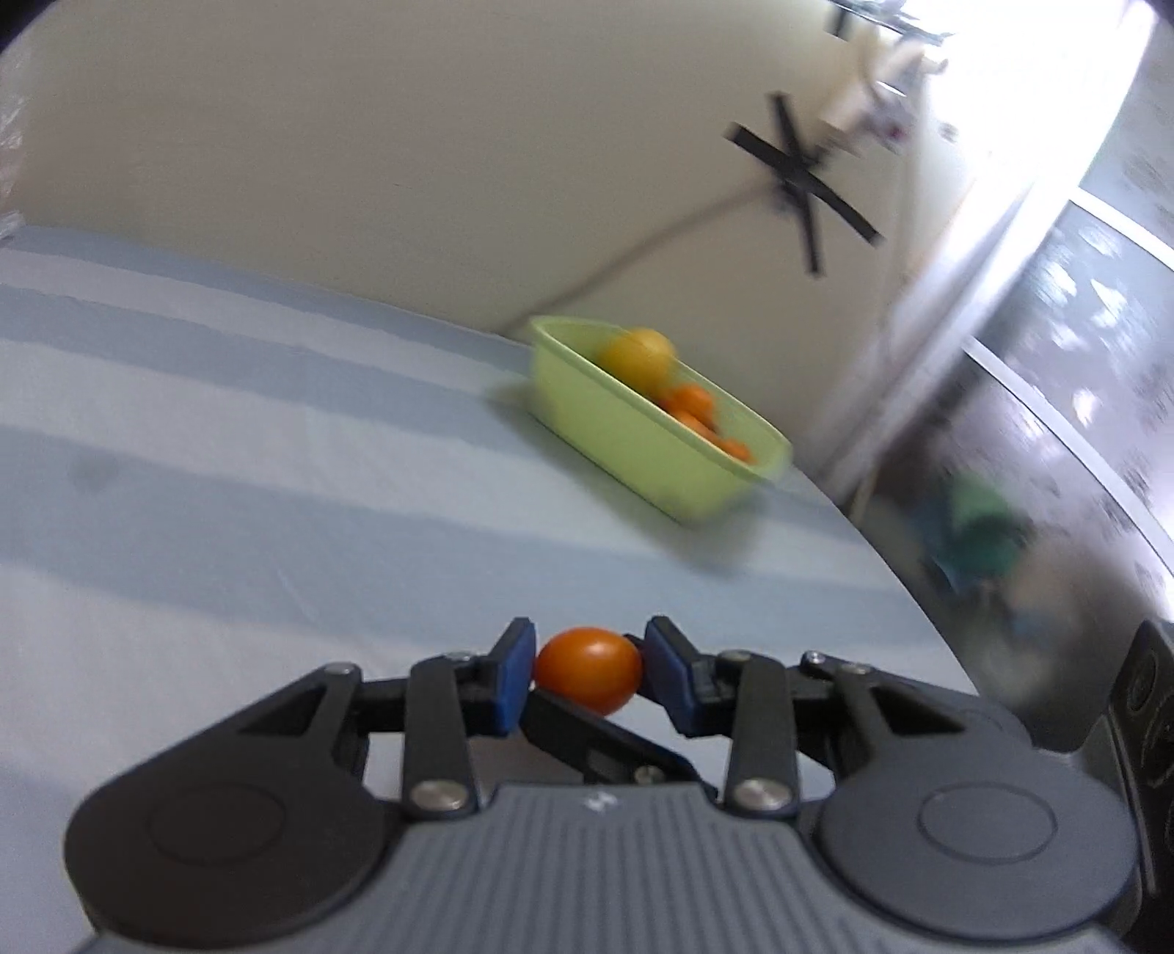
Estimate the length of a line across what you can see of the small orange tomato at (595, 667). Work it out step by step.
Real size ≈ 2.7 cm
Edges: (545, 644), (639, 688)
Size in pixels = √((639 − 545)² + (688 − 644)²) = 104 px
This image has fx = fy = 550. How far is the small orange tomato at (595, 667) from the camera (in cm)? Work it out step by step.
Distance = focal length × real size ÷ size in pixels = 550 × 2.7 ÷ 104 = 14.3 cm
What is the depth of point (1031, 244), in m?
0.448
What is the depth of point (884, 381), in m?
0.596
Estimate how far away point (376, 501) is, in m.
0.191
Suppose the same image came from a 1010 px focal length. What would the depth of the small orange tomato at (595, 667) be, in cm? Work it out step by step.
Distance = focal length × real size ÷ size in pixels = 1010 × 2.7 ÷ 104 = 26.2 cm
